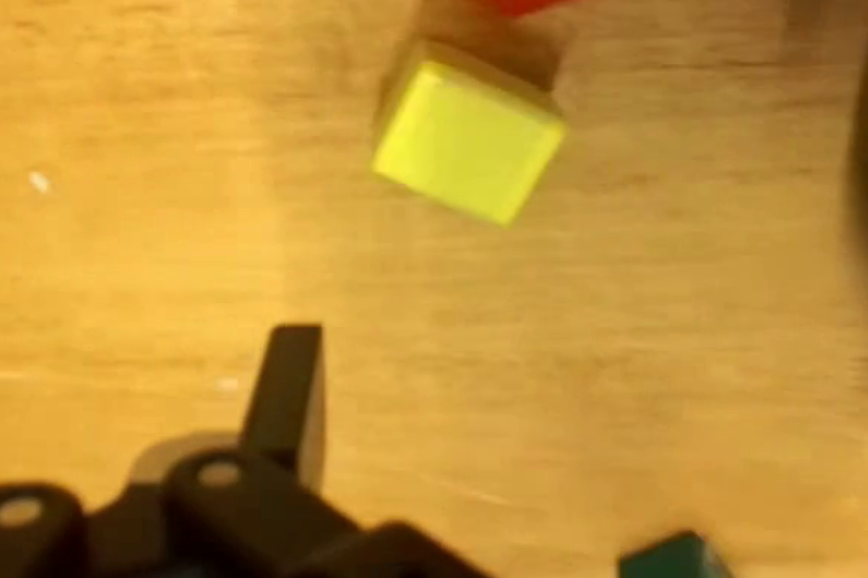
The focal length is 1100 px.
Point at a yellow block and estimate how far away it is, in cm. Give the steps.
Pixel: (471, 123)
Edge pixels: (387, 98), (543, 170)
Size in pixels = √((543 − 387)² + (170 − 98)²) = 172 px
Real size ≈ 3.6 cm
Distance = focal length × real size ÷ size in pixels = 1100 × 3.6 ÷ 172 = 23.0 cm
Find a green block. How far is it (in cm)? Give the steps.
Pixel: (671, 575)
Edge pixels: (617, 569), (728, 569)
Size in pixels = 728 − 617 = 111 px
Real size ≈ 3.3 cm
Distance = focal length × real size ÷ size in pixels = 1100 × 3.3 ÷ 111 = 32.7 cm
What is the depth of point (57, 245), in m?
0.29
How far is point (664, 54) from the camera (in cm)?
24.9
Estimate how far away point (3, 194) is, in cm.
27.9
